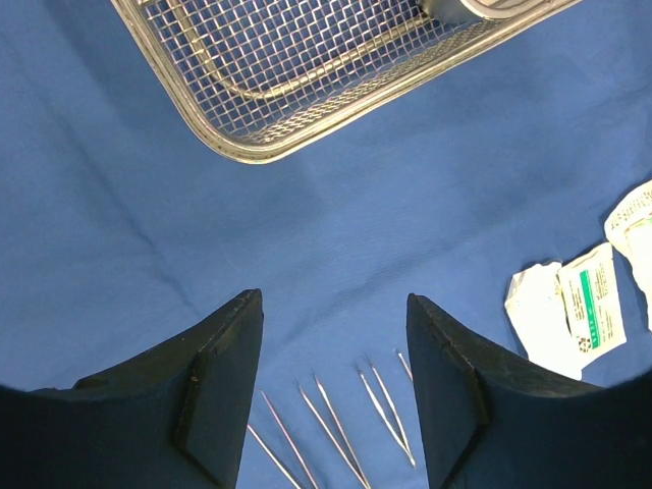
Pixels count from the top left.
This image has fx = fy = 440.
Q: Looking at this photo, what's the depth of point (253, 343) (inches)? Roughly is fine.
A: 5 in.
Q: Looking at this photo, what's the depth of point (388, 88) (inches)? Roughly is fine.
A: 7 in.
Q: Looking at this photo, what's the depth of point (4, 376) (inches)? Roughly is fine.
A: 9 in.
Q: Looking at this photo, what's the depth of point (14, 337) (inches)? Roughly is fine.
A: 9 in.
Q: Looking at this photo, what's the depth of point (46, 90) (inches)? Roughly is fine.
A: 8 in.
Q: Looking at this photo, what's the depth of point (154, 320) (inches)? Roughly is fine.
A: 9 in.
